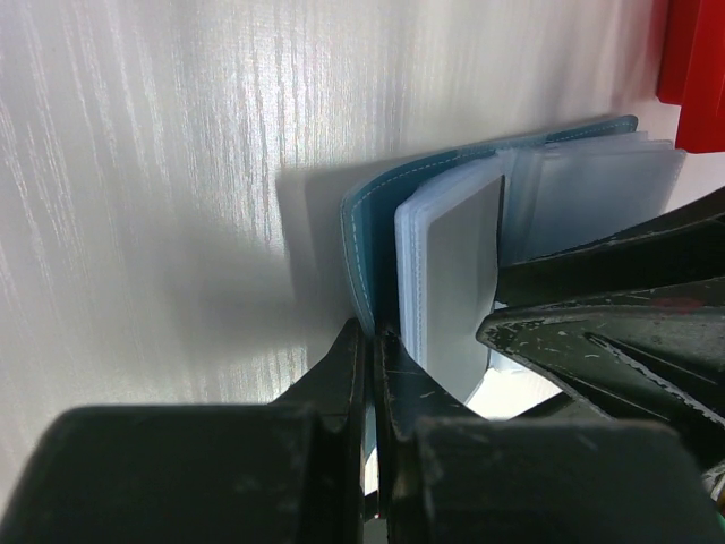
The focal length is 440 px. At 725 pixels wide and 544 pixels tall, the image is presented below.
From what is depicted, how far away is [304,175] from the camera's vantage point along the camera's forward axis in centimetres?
11.8

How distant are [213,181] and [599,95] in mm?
155

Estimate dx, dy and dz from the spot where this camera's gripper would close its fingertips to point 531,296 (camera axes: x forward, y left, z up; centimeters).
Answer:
(2.1, -6.2, 1.0)

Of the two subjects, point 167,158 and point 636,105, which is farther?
point 636,105

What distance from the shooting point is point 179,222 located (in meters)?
0.105

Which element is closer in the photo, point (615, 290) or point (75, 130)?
point (75, 130)

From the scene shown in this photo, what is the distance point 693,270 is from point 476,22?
0.107 meters

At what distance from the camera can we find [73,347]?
0.337ft

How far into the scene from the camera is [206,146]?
0.102 m

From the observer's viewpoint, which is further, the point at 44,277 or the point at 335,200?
the point at 335,200

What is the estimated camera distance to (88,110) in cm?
8.7

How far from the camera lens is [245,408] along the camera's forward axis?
0.034 m

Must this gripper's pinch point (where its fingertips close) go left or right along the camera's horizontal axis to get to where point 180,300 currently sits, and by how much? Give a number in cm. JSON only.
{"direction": "left", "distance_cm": 4.9}

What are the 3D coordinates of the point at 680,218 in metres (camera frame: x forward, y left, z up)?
(0.146, -0.104, 0.018)

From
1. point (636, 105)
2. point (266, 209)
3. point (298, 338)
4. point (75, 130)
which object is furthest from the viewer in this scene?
point (636, 105)

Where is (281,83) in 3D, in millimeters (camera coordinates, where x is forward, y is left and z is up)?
(106, 21, 45)

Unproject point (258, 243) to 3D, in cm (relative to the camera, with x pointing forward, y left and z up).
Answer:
(11.9, 2.9, 0.8)

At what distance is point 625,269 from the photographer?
0.505ft

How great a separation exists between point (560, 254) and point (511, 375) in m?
0.087

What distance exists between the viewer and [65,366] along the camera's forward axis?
0.103 metres

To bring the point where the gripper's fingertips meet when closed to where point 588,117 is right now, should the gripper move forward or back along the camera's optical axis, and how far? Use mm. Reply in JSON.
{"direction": "forward", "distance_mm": 28}

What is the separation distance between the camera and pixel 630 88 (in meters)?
0.185

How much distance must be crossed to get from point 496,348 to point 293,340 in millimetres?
71

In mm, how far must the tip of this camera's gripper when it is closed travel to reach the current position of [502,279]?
58

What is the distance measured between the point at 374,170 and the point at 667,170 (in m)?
0.114

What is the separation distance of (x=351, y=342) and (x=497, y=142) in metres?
0.087

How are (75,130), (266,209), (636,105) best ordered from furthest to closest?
1. (636,105)
2. (266,209)
3. (75,130)
